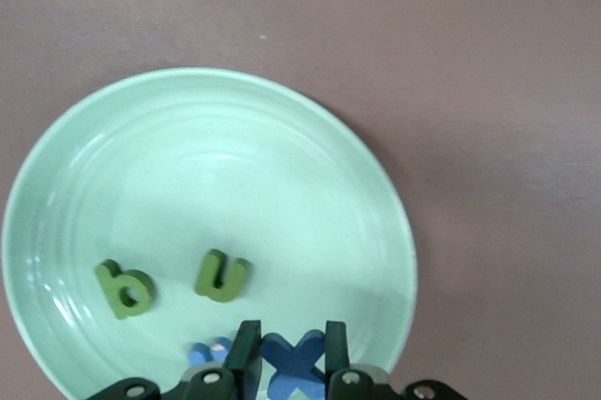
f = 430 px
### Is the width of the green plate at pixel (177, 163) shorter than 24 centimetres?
yes

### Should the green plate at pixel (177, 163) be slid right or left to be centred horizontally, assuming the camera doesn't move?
right

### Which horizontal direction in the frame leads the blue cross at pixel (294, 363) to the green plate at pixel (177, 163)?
left

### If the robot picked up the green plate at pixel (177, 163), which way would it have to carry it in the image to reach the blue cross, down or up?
down

